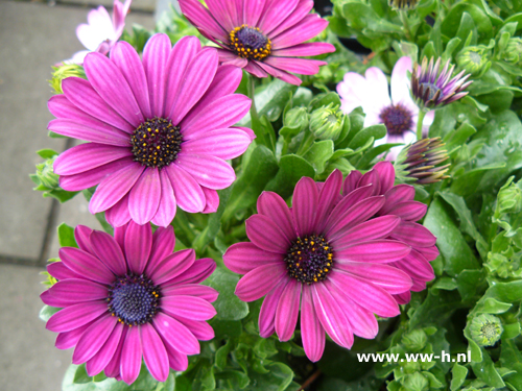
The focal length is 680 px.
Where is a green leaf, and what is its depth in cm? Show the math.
Position in the image: (449, 240)
Edge pixels: (431, 203), (464, 269)
Apparent size = sqrt((464 - 431)^2 + (269 - 203)^2) = 74 px
Physical size ≈ 2.5 cm
Distance from the camera = focal length * physical size / apparent size = 680 * 2.5 / 74 = 23.0 cm
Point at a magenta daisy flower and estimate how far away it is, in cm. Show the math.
Position in the image: (150, 130)
Edge pixels: (61, 178), (240, 80)
Apparent size = sqrt((240 - 61)^2 + (178 - 80)^2) = 204 px
Physical size ≈ 6.0 cm
Distance from the camera = focal length * physical size / apparent size = 680 * 6.0 / 204 = 20.0 cm
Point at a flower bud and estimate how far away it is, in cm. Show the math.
Position in the image: (422, 162)
Edge pixels: (396, 173), (447, 151)
Apparent size = sqrt((447 - 396)^2 + (173 - 151)^2) = 56 px
Physical size ≈ 1.8 cm
Distance from the camera = focal length * physical size / apparent size = 680 * 1.8 / 56 = 21.9 cm
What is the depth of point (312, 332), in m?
0.20
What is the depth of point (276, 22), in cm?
22.9
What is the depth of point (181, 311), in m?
0.21
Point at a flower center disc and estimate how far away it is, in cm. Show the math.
Position in the image: (134, 299)
Edge pixels: (107, 299), (159, 300)
Apparent size = sqrt((159 - 107)^2 + (300 - 299)^2) = 52 px
Physical size ≈ 1.6 cm
Distance from the camera = focal length * physical size / apparent size = 680 * 1.6 / 52 = 20.9 cm
